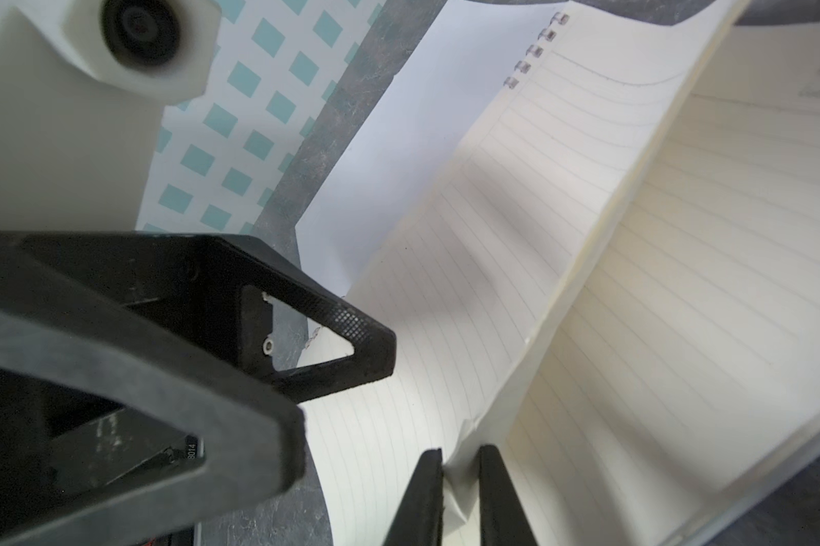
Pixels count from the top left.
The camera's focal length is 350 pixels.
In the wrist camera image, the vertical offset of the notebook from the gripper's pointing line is 3.5 cm up.
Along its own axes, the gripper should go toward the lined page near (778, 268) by 8.9 cm to the right and 4.7 cm up.
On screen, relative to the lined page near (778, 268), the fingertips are lower.
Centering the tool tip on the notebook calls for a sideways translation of 6.7 cm to the right.
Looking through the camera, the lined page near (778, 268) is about 9.8 cm away.
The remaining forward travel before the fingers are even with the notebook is 4.2 cm.
